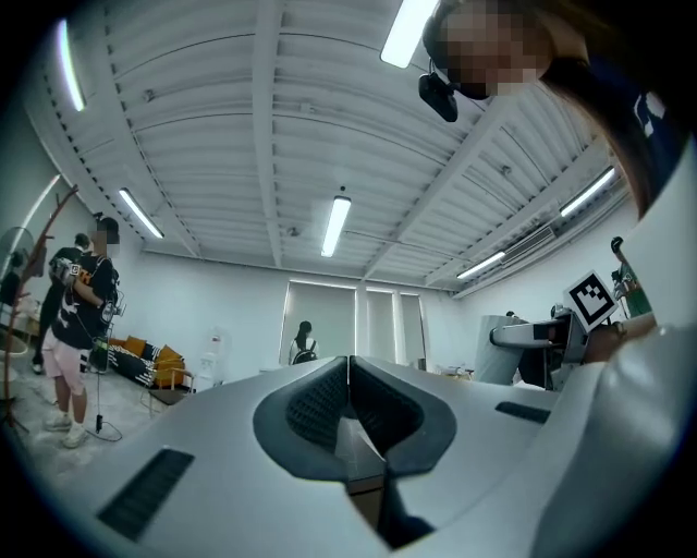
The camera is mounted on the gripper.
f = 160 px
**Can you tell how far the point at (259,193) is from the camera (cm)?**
208 centimeters

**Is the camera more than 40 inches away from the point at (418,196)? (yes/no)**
yes

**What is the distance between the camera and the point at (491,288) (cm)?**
398 centimeters

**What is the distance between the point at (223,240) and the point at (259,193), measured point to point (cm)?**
174 centimeters

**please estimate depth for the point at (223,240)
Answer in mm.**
3017 millimeters

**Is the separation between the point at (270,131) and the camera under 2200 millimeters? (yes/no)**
yes

